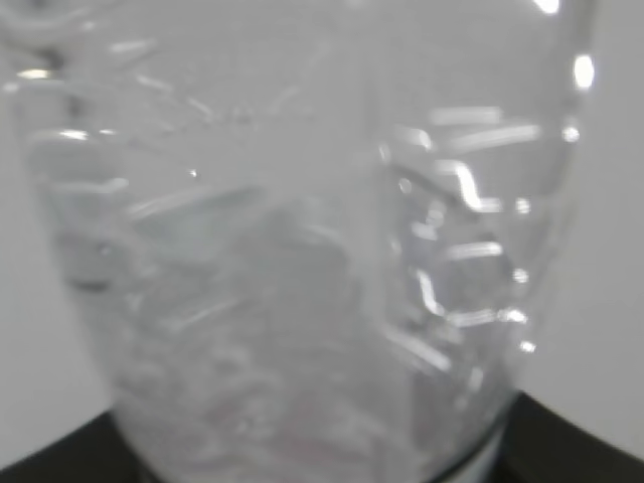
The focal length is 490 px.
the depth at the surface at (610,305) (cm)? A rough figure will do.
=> about 23 centimetres
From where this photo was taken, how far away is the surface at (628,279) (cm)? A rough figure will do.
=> about 24 centimetres
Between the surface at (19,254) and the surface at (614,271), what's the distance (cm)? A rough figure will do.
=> about 35 centimetres
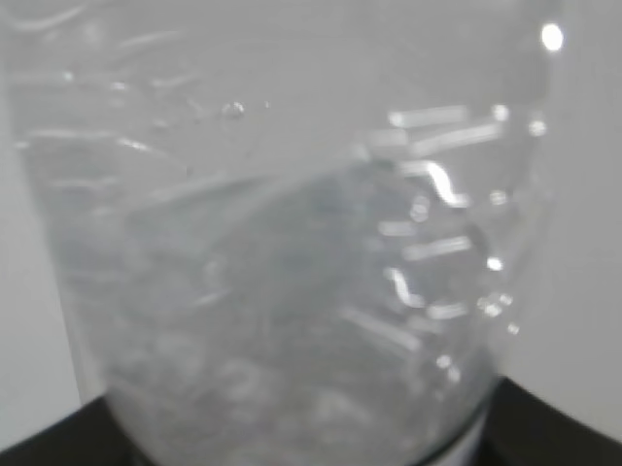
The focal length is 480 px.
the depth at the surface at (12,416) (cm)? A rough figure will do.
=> about 34 centimetres
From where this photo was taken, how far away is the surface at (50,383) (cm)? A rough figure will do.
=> about 39 centimetres
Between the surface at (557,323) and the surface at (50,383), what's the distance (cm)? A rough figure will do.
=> about 39 centimetres
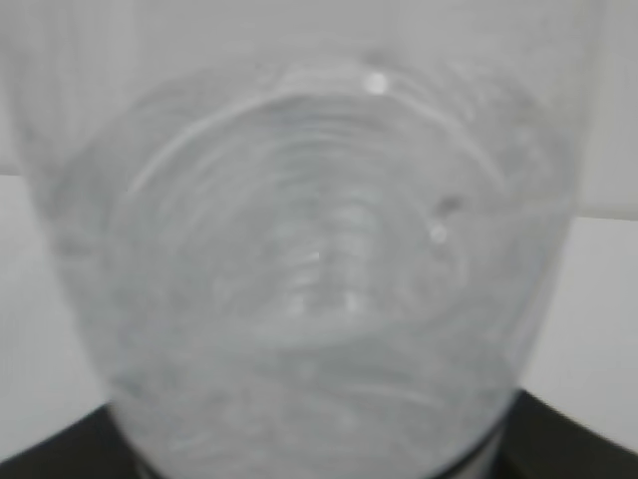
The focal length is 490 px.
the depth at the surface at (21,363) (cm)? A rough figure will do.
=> about 31 centimetres
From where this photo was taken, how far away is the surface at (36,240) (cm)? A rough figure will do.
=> about 43 centimetres
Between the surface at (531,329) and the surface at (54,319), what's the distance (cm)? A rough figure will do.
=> about 32 centimetres
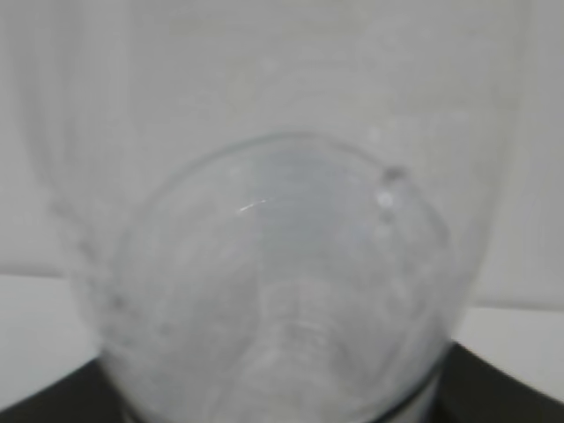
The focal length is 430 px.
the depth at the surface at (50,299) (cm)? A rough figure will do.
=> about 42 centimetres
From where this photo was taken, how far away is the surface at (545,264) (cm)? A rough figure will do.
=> about 42 centimetres
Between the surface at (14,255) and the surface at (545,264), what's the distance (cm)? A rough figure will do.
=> about 56 centimetres
